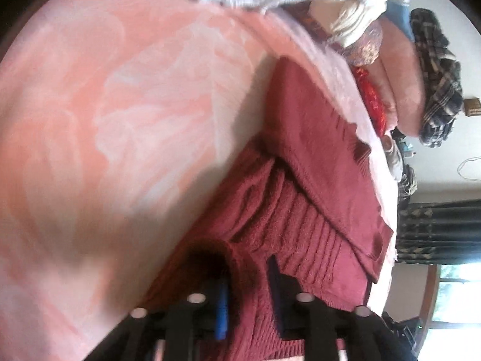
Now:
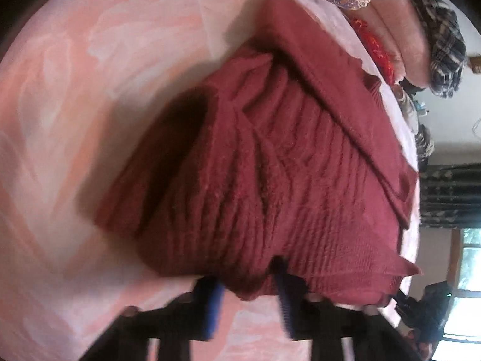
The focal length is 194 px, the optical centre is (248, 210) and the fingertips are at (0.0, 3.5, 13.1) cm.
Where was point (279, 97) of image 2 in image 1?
[273, 209]
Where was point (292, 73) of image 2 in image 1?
[288, 175]
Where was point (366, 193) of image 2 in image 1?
[337, 265]
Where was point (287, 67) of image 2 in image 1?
[285, 171]
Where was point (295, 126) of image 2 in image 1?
[283, 232]
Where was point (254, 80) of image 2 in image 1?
[254, 198]
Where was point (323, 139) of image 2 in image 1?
[304, 236]
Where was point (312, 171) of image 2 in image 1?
[290, 269]
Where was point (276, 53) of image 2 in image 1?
[277, 159]
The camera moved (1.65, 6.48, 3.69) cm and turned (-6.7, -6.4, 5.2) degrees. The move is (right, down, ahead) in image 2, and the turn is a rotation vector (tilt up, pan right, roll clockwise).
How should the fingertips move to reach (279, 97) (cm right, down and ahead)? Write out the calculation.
Same point in image 1: (273, 209)
Lens distortion: too large to triangulate
Depth ≈ 13.2 cm
Right of the camera ≈ 2.4 cm
Down from the camera ≈ -8.8 cm
Offset = (right, down, depth) − fingertips = (2.4, -8.8, 13.2) − (0.0, 3.5, 13.1) = (2.4, -12.3, 0.1) cm
Between the fingers? no
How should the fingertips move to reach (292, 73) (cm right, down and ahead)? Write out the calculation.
Same point in image 1: (288, 175)
Lens distortion: too large to triangulate
Depth ≈ 14.0 cm
Right of the camera ≈ 3.9 cm
Down from the camera ≈ -12.5 cm
Offset = (right, down, depth) − fingertips = (3.9, -12.5, 14.0) − (0.0, 3.5, 13.1) = (3.9, -16.0, 0.9) cm
Between the fingers? no
